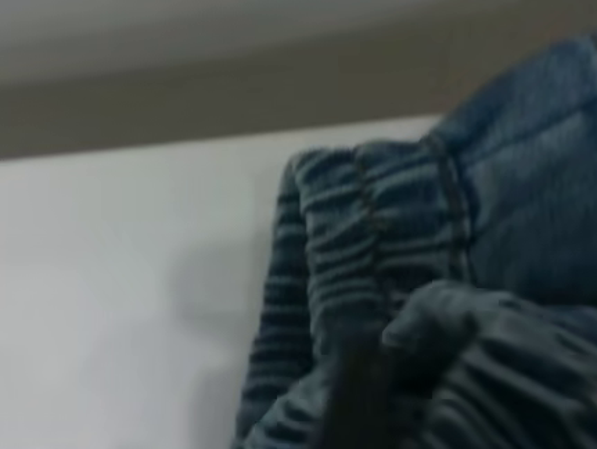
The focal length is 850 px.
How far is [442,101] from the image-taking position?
25.5 centimetres

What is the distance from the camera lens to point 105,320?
238 millimetres

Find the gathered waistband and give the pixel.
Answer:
(366, 226)

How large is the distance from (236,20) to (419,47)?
0.057m

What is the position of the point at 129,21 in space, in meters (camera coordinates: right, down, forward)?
(-0.052, -0.063, 0.260)

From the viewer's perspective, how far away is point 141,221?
0.800 feet

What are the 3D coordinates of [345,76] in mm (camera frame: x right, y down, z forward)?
(14, -45, 257)

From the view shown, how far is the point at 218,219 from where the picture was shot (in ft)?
0.800

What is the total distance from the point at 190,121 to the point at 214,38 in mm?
28

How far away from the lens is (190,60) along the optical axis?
25.9cm

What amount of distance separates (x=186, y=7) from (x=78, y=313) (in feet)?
0.326

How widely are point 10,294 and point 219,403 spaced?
6.7 cm

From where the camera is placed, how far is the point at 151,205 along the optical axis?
0.245m

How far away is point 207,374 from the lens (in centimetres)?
23.4

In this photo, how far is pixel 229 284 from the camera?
24.0 cm
